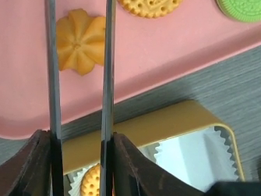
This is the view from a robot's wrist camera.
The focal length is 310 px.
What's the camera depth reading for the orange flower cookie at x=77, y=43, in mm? 194mm.
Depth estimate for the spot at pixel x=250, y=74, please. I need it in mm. 233mm.
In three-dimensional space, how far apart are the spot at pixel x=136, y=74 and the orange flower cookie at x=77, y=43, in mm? 49mm.
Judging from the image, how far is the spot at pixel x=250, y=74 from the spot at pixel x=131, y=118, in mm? 91mm.
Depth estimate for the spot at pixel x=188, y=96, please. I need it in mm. 231mm.
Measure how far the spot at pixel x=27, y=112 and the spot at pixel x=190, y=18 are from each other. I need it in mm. 131mm.
